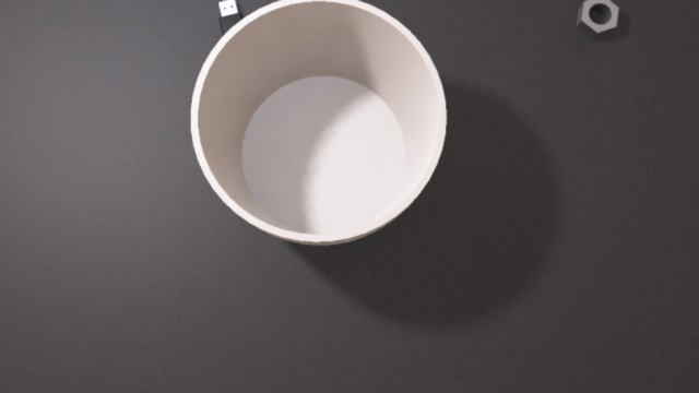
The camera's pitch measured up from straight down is 10 deg.
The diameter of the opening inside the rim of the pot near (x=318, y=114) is 14 cm.
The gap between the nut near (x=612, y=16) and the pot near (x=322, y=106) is 15 cm.
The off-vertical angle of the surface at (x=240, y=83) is 8 deg.
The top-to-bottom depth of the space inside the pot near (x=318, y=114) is 10 cm.
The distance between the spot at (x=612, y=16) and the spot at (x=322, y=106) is 22 cm.
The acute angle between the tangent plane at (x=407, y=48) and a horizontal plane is 87 deg.
